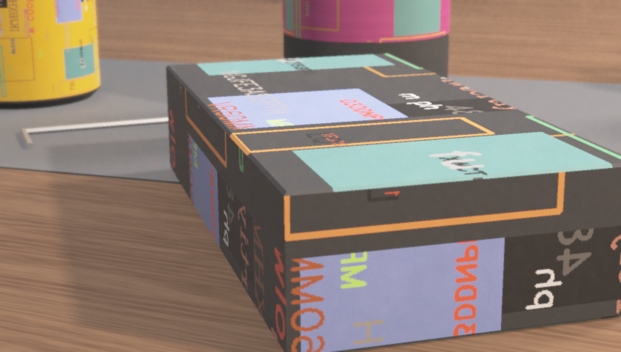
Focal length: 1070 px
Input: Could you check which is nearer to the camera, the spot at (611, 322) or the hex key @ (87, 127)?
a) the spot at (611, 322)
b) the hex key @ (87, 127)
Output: a
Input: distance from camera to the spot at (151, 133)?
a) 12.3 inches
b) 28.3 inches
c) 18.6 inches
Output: c
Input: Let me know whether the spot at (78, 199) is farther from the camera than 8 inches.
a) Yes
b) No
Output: a
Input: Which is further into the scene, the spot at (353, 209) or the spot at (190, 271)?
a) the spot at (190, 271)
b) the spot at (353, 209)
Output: a
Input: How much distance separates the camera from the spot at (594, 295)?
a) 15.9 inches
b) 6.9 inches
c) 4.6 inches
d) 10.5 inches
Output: d
